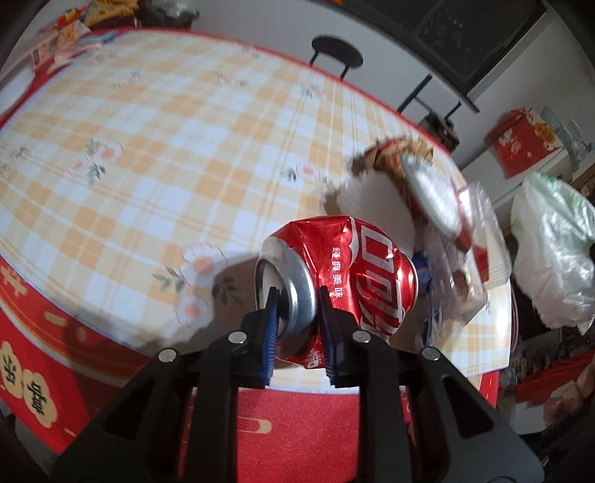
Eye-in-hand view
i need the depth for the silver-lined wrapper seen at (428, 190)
175 mm, roughly.
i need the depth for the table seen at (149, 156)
193 mm, roughly.
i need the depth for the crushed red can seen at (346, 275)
122 mm, roughly.
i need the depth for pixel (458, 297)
182 mm, roughly.
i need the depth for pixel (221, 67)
316 mm, roughly.
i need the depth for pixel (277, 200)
233 mm, roughly.
